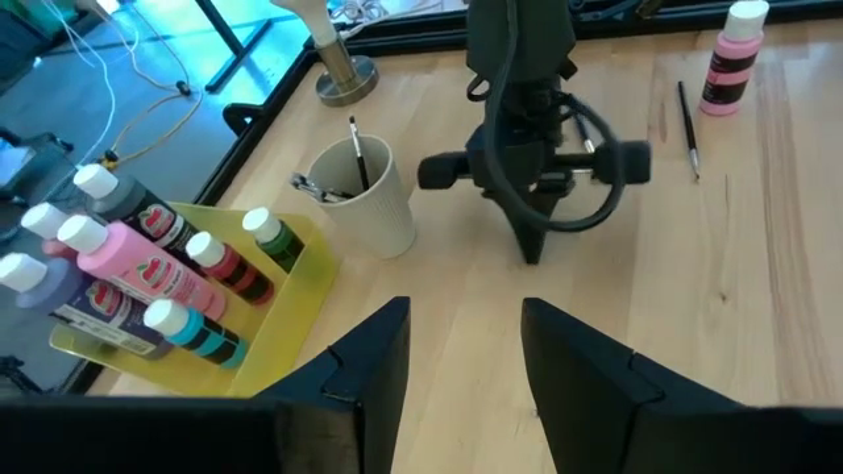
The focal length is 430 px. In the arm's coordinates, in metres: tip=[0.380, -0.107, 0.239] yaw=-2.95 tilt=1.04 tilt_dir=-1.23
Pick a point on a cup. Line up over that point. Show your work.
Cup: pixel (373, 216)
Going straight down, the gripper lands: below the image
Offset right in the image: about -0.099 m
Offset up in the image: about 0.197 m
Image right, in the arm's axes = (cos(yaw), sin(yaw)) = (cos(-2.95), sin(-2.95)) = (-0.982, -0.190)
Image up, in the arm's axes = (-sin(yaw), cos(yaw)) = (0.190, -0.982)
Move = offset right * image right + offset up * image up = -0.099 * (-0.982, -0.190) + 0.197 * (0.190, -0.982) = (0.135, -0.175) m
Target = tip + move = (0.380, -0.107) + (0.135, -0.175) = (0.515, -0.282) m
Distance to move = sqrt(0.135^2 + (-0.175)^2) = 0.221 m
Already lined up (within 0.02 m)? 0.221 >= 0.02, so no
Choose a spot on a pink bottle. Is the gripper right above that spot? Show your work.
Pink bottle: pixel (119, 257)
Going straight down, the gripper lands: below the image
Offset right in the image: about -0.310 m
Offset up in the image: about 0.160 m
Image right, in the arm's axes = (cos(yaw), sin(yaw)) = (cos(-2.95), sin(-2.95)) = (-0.982, -0.190)
Image up, in the arm's axes = (-sin(yaw), cos(yaw)) = (0.190, -0.982)
Move = offset right * image right + offset up * image up = -0.310 * (-0.982, -0.190) + 0.160 * (0.190, -0.982) = (0.335, -0.098) m
Target = tip + move = (0.380, -0.107) + (0.335, -0.098) = (0.715, -0.205) m
Distance to move = sqrt(0.335^2 + (-0.098)^2) = 0.349 m
Lined up (within 0.02 m)? 0.349 >= 0.02, so no
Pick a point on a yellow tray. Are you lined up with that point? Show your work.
Yellow tray: pixel (273, 324)
Going straight down, the gripper lands: below the image
Offset right in the image: about -0.195 m
Offset up in the image: about 0.118 m
Image right, in the arm's axes = (cos(yaw), sin(yaw)) = (cos(-2.95), sin(-2.95)) = (-0.982, -0.190)
Image up, in the arm's axes = (-sin(yaw), cos(yaw)) = (0.190, -0.982)
Move = offset right * image right + offset up * image up = -0.195 * (-0.982, -0.190) + 0.118 * (0.190, -0.982) = (0.214, -0.079) m
Target = tip + move = (0.380, -0.107) + (0.214, -0.079) = (0.594, -0.186) m
Distance to move = sqrt(0.214^2 + (-0.079)^2) = 0.228 m
Lined up (within 0.02 m)? 0.228 >= 0.02, so no
